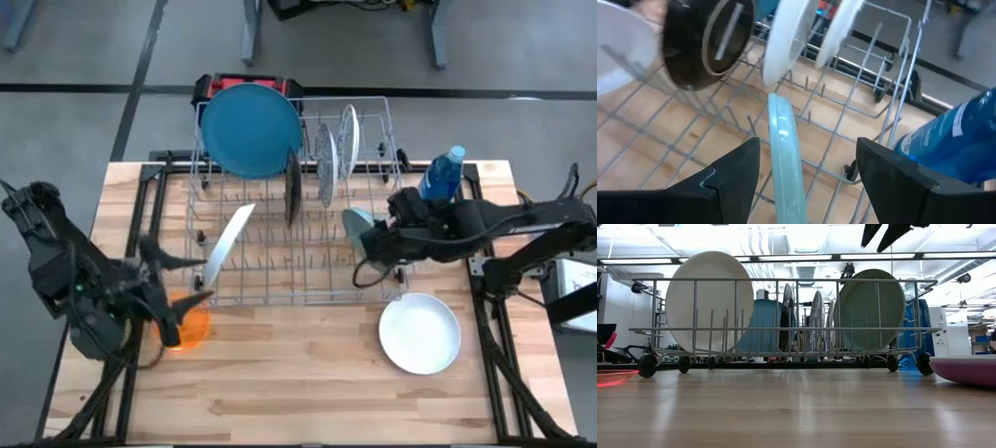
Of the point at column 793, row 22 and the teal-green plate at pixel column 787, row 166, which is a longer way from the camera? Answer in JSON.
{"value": "point at column 793, row 22"}
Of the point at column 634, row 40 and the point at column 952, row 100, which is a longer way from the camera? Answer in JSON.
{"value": "point at column 952, row 100"}
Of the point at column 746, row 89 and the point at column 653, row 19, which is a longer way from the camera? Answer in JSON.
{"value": "point at column 653, row 19"}
